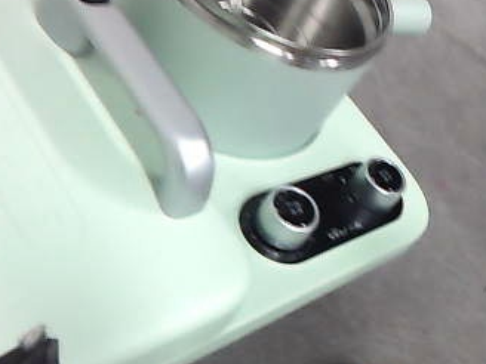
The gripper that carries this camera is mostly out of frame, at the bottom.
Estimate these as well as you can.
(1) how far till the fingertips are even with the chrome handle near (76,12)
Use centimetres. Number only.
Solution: 23.4
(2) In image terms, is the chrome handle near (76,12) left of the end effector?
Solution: yes
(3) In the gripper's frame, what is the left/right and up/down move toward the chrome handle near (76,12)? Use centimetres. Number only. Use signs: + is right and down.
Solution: [-11.2, -3.8]
